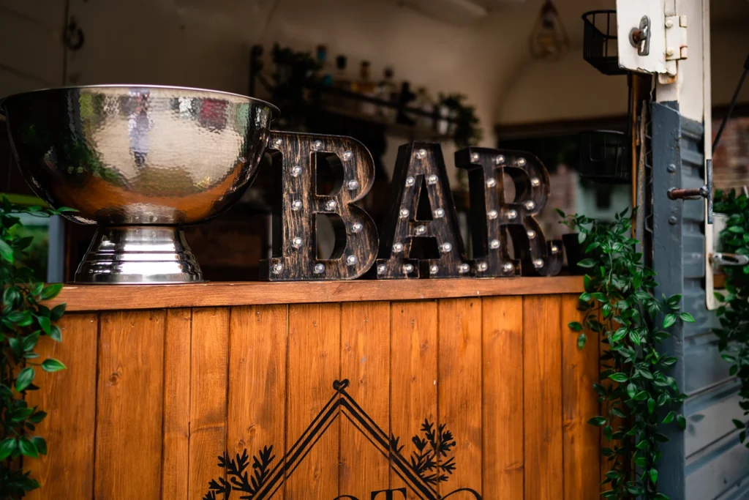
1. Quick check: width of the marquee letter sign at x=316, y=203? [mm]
170 mm
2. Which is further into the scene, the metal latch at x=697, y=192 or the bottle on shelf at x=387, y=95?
The bottle on shelf
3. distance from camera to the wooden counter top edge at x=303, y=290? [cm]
193.2 cm
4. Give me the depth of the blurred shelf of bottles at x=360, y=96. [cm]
427.0 cm
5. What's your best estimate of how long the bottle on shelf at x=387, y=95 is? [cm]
24.8 cm
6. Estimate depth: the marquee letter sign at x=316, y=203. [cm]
201.2 cm
